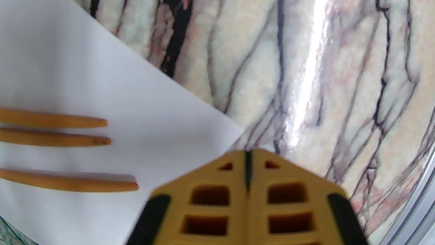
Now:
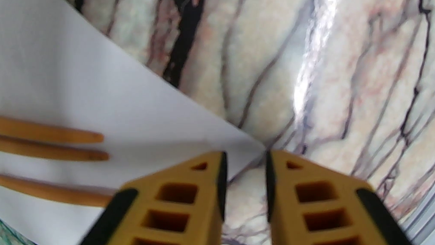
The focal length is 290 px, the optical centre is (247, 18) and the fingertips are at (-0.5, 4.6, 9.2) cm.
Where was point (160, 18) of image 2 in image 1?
[158, 20]
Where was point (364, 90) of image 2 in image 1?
[332, 79]
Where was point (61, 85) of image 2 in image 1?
[73, 77]
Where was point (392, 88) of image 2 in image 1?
[358, 78]
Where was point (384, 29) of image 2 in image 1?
[344, 25]
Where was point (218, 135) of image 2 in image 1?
[207, 120]
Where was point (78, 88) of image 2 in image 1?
[88, 80]
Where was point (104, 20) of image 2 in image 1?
[114, 22]
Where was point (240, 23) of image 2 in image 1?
[221, 23]
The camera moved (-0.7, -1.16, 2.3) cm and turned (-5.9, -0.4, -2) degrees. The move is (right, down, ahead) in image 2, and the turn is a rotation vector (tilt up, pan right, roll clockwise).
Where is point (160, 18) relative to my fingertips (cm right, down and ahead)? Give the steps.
In image 1: (158, 20)
Lens distortion: small
Without the rotation = (158, 20) rotated by (5.9, 0.4, 2) degrees = (160, -13)
Disparity in y = -13 - 18 = -31 px
Pixels from centre = -13 - 18 = -31 px
Depth = (focal length · move down - pixels from centre · move ahead) / disparity = (290 · (-1.16) - (-31) · 2.3) / (-31) = (-336.4 - (-71.3)) / (-31) = -265.1 / (-31) = 8.6 cm
Right of the camera = (x - centre x) · depth / focal length = (160 - 247) · 8.6 / 290 = -2.6 cm
Down from the camera = (y - centre y) · depth / focal length = (18 - 18) · 8.6 / 290 = 0.0 cm
From the fingertips = (right, down, depth) - fingertips = (-2.6, 0.0, 8.6) - (-0.5, 4.6, 9.2) = (-2.1, -4.6, -0.6) cm
If I closed now, would that point be between the fingertips? no
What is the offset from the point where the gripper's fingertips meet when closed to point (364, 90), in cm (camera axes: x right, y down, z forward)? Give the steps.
In image 1: (332, 79)
Lens distortion: small
Without the rotation = (332, 79) rotated by (5.9, 0.4, 2) degrees = (331, 51)
Disparity in y = 51 - 90 = -39 px
Pixels from centre = 51 - 18 = 33 px
Depth = (focal length · move down - pixels from centre · move ahead) / disparity = (290 · (-1.16) - 33 · 2.3) / (-39) = (-336.4 - 75.9) / (-39) = -412.3 / (-39) = 10.6 cm
Right of the camera ≈ 4.7 cm
Down from the camera ≈ 2.9 cm
From the fingertips = (right, down, depth) - fingertips = (4.7, 2.9, 10.6) - (-0.5, 4.6, 9.2) = (5.2, -1.7, 1.4) cm
If I closed now, would that point be between the fingertips? no
